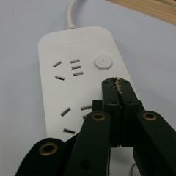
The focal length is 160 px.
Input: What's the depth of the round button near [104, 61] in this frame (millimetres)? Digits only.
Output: 128
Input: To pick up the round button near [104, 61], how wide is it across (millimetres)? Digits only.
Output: 14
